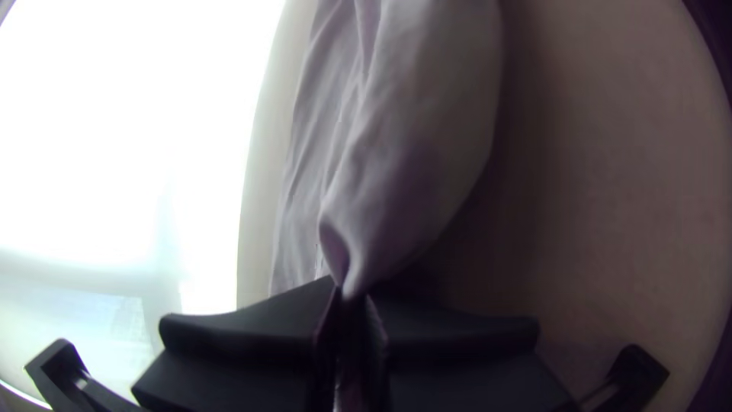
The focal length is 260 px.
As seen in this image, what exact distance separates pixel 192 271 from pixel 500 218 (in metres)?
0.64

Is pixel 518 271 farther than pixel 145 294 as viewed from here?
No

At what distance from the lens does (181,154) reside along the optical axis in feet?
1.63

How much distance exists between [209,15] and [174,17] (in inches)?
3.75

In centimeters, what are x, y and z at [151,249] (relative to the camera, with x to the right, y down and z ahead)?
(-44.8, 8.9, 47.5)

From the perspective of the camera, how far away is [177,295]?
513mm

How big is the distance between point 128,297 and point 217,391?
670 millimetres

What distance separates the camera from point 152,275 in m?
0.48

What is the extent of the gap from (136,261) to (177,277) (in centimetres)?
11.2

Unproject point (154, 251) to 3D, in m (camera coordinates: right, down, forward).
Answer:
(-0.441, 0.092, 0.479)

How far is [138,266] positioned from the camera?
45.6 centimetres

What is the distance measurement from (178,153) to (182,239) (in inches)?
7.66

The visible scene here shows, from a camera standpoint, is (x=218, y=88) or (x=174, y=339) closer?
(x=174, y=339)

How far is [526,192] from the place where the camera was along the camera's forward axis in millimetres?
56

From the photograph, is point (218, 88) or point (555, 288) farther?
point (218, 88)

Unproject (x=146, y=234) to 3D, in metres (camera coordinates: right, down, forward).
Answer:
(-0.453, 0.053, 0.467)

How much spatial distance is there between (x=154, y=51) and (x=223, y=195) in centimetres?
41.7

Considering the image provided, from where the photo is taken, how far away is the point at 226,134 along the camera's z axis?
0.55 meters

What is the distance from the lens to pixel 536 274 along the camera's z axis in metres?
0.05

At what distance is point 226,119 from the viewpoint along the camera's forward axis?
544 millimetres

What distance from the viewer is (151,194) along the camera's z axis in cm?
46.8
